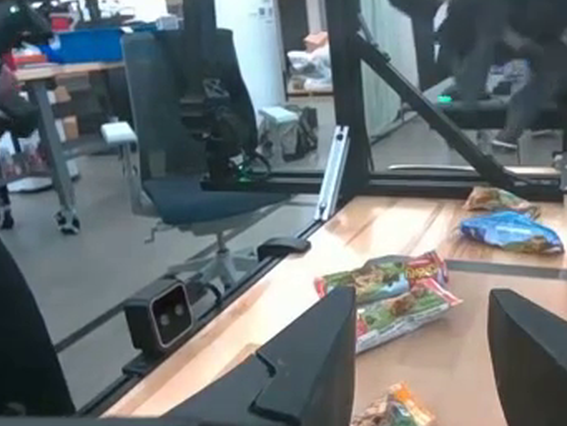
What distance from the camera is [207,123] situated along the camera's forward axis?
35.25 inches

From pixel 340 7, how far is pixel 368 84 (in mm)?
112

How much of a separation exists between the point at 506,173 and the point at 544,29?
38.1cm

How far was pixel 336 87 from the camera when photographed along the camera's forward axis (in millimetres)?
768

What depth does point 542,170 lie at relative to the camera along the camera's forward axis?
742 mm

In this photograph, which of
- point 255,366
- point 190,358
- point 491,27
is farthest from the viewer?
point 190,358

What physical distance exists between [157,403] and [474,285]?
0.963 ft

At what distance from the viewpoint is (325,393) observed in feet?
0.236

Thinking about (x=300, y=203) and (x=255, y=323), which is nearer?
(x=255, y=323)

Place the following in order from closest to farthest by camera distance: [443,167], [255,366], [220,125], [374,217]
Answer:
[255,366] → [374,217] → [443,167] → [220,125]

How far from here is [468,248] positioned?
0.577 m

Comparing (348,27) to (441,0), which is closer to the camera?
(441,0)

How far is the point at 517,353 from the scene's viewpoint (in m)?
0.084

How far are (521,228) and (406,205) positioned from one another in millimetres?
207

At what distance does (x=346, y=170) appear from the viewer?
79.4cm

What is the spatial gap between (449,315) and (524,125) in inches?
7.32

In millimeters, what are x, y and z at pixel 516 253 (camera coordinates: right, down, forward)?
(250, 44, 549)

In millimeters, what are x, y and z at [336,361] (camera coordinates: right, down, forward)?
(8, 22, 79)

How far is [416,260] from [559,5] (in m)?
0.256

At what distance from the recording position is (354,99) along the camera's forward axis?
2.510ft

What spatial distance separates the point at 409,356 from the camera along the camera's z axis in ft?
1.324

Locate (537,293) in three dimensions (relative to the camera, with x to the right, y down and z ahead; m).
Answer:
(0.232, 0.074, 0.463)

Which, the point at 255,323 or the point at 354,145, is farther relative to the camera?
the point at 354,145
